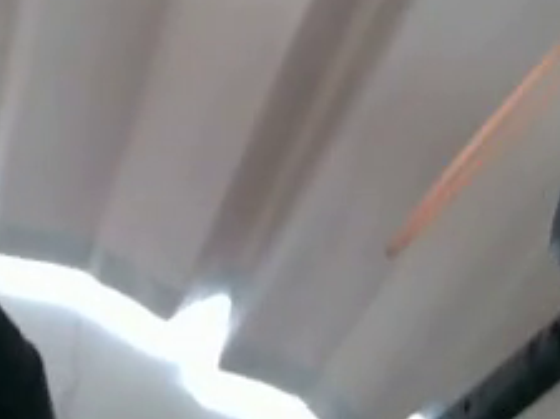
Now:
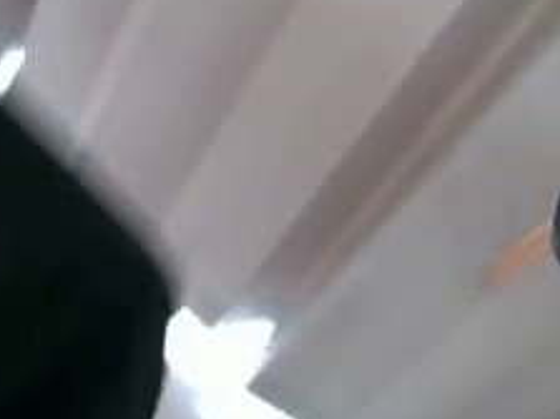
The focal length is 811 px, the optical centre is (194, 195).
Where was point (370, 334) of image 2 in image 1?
[320, 298]
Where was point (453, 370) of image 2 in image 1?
[407, 314]
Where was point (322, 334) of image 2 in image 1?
[274, 309]
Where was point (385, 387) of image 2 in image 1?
[347, 346]
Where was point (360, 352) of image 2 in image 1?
[314, 318]
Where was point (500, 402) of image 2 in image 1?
[460, 335]
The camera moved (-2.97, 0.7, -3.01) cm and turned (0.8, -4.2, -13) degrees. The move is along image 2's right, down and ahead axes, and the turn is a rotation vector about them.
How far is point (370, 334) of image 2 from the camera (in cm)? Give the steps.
In image 1: (320, 298)
Lens distortion: small
With the camera's turn undone = (320, 298) rotated by (-0.8, 4.2, 13) degrees = (353, 344)
Parallax in x = 353 - 370 = -17 px
Pixels from centre = 353 - 194 = 159 px
Depth = (focal length * move right - pixels from centre * move ahead) / parallax = (811 * (-2.97) - 159 * (-3.01)) / (-17) = (-2408.67 - (-478.59)) / (-17) = -1930.08 / (-17) = 113.5 cm
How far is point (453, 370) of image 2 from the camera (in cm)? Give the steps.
In image 1: (407, 314)
Lens distortion: small
With the camera's turn undone = (407, 314) rotated by (-0.8, 4.2, 13) degrees = (437, 381)
Parallax in x = 437 - 453 = -16 px
Pixels from centre = 437 - 194 = 243 px
Depth = (focal length * move right - pixels from centre * move ahead) / parallax = (811 * (-2.97) - 243 * (-3.01)) / (-16) = (-2408.67 - (-731.43)) / (-16) = -1677.24 / (-16) = 104.8 cm
